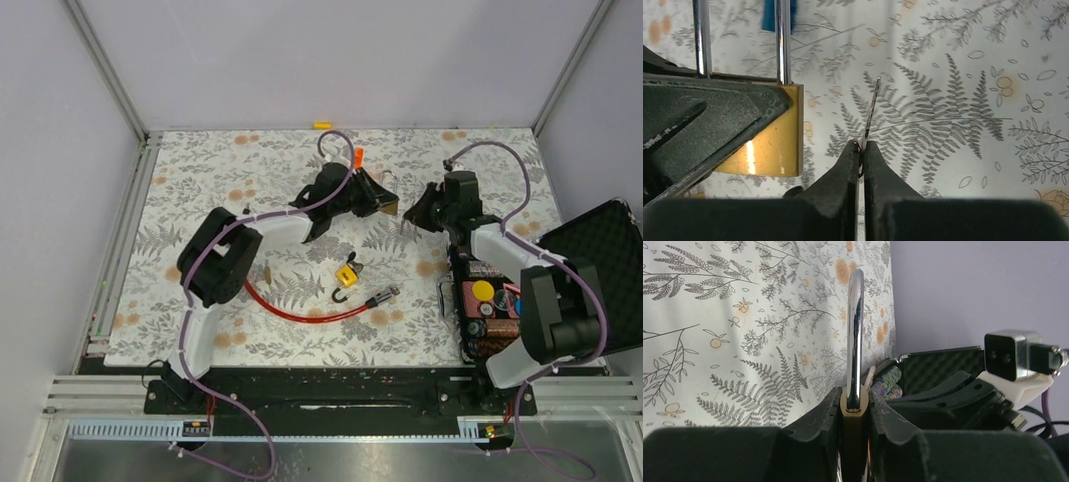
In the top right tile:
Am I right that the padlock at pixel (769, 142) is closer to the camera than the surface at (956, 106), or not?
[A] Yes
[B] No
A
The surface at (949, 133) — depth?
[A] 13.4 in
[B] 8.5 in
B
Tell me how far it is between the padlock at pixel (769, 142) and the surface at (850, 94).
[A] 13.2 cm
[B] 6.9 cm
A
